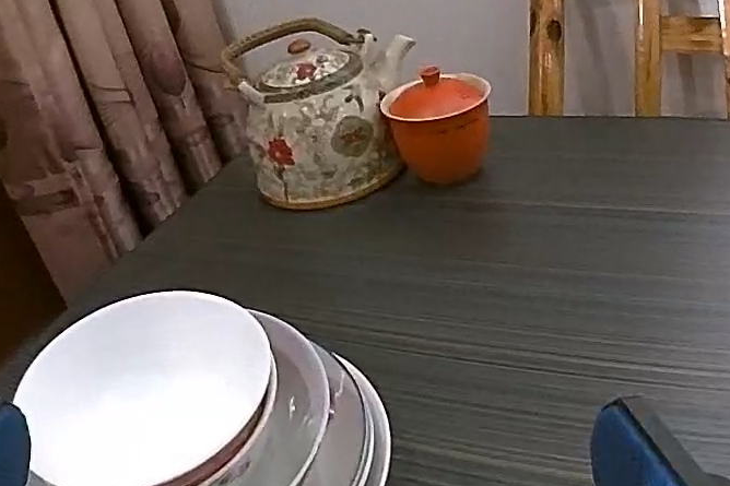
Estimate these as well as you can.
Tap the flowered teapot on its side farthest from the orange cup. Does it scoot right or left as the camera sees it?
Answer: right
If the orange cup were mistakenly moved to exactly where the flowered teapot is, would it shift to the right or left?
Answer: left
